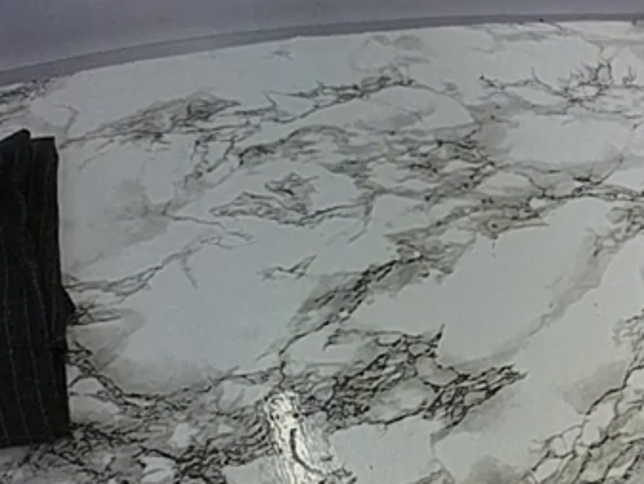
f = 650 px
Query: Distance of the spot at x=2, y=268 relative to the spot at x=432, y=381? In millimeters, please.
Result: 259 mm.
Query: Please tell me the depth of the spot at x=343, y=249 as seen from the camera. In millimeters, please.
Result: 409 mm.
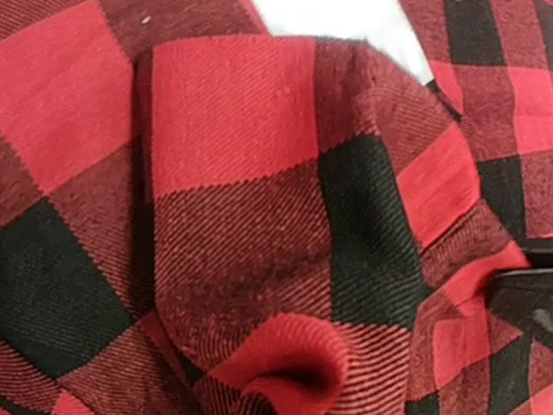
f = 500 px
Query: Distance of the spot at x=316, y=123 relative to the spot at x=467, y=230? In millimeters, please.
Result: 50 mm.
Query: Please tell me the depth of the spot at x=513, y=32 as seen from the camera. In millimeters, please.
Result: 212 mm.
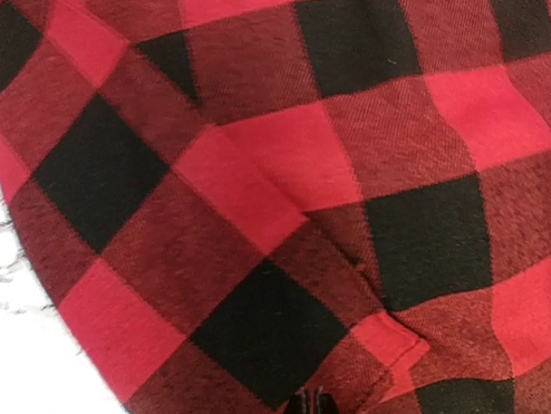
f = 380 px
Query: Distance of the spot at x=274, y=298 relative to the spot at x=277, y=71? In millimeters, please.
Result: 75 mm.
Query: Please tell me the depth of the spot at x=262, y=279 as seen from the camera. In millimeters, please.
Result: 111 mm.
